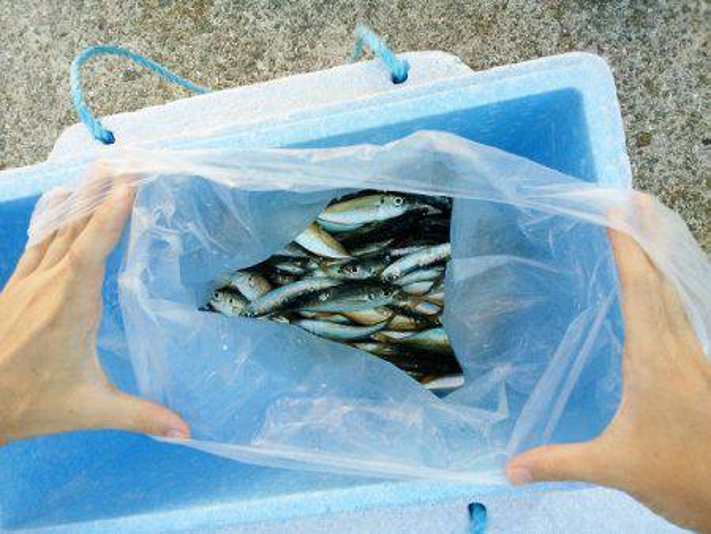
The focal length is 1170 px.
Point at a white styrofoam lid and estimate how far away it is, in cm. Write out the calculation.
Location: (258, 101)
Endpoints: (52, 149), (460, 60)
Apparent size = √((460 − 52)² + (149 − 60)²) = 418 px
Actual size ≈ 39.2 cm
Depth = focal length × actual size ÷ apparent size = 1170 × 39.2 ÷ 418 = 109.7 cm
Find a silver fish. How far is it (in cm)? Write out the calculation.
Location: (370, 209)
Endpoints: (319, 215), (428, 206)
Apparent size = √((428 − 319)² + (215 − 206)²) = 109 px
Actual size ≈ 9.9 cm
Depth = focal length × actual size ÷ apparent size = 1170 × 9.9 ÷ 109 = 106.3 cm
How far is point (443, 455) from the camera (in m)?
0.901
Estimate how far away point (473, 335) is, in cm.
100.2
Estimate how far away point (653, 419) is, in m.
0.825
